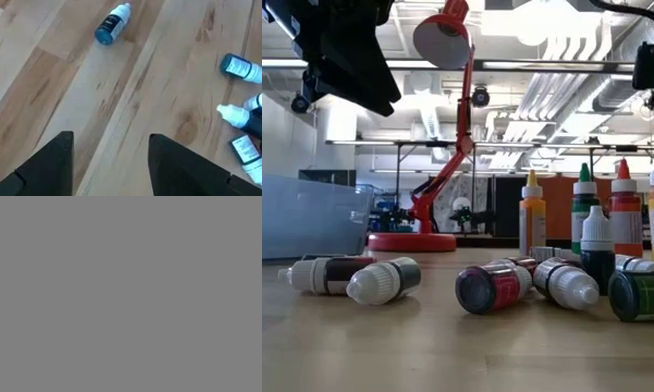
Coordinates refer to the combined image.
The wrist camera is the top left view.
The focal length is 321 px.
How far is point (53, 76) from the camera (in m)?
0.28
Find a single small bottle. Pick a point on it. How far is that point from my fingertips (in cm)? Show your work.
Where the fingertips would meet: pixel (117, 149), depth ≈ 11.0 cm
Single small bottle: pixel (113, 23), depth ≈ 29.0 cm
Ahead = object depth - fingertip depth = 29.0 - 11.0 = 18.0 cm
Right of the fingertips ≈ 1.3 cm
Down from the fingertips ≈ -8.3 cm
Distance = √(ahead² + right² + down²) = √(18.0² + 1.3² + (-8.3)²) = 19.9 cm
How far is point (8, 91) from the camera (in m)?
0.27
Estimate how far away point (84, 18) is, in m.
0.31
